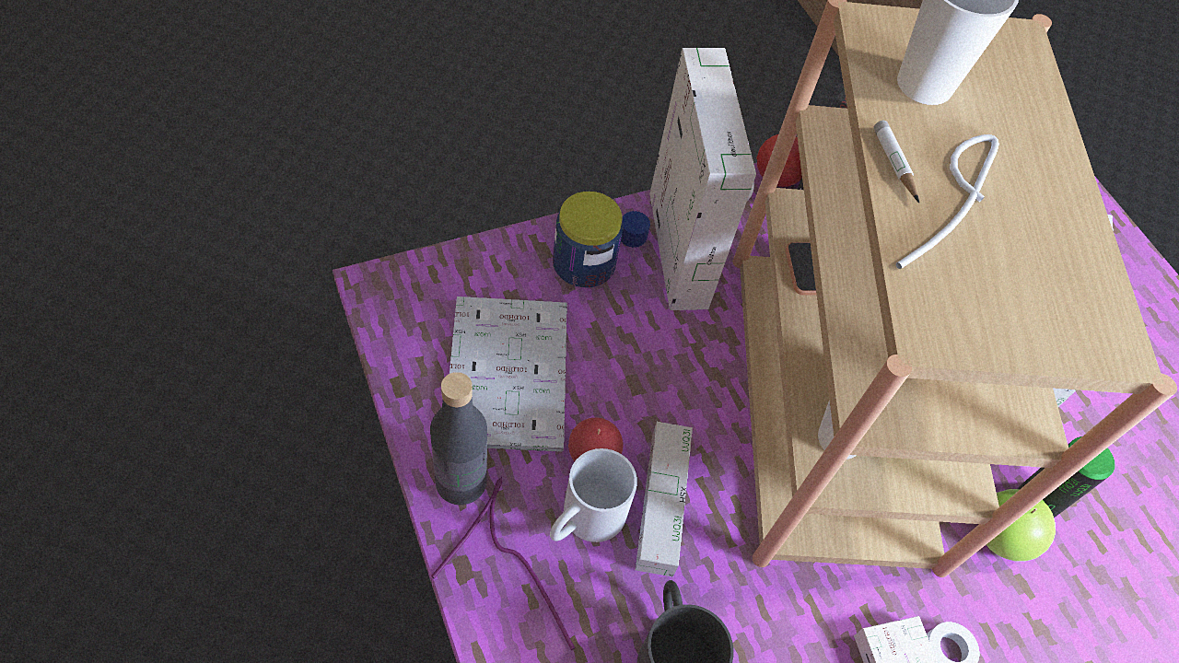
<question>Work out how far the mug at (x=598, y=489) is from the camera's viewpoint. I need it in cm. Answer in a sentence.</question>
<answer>Its depth is about 114.6 centimeters.</answer>
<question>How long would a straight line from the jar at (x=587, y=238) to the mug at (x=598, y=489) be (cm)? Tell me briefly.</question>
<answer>Approximately 31.1 centimeters.</answer>
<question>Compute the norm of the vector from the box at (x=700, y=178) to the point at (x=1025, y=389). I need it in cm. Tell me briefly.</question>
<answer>Roughly 41.4 centimeters in a straight line.</answer>
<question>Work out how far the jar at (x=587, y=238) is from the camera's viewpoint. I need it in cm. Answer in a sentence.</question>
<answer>Its depth is about 121.6 centimeters.</answer>
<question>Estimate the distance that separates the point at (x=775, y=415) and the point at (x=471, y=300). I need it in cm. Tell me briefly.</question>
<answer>41.6 centimeters or so.</answer>
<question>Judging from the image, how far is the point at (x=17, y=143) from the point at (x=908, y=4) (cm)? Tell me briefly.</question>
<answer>204.4 centimeters</answer>
